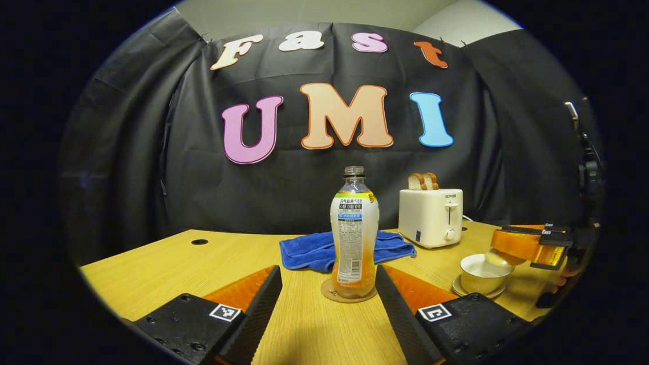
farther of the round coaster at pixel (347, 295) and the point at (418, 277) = point at (418, 277)
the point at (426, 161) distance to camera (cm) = 65.8
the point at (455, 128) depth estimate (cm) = 63.0
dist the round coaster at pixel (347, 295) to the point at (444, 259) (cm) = 23.9
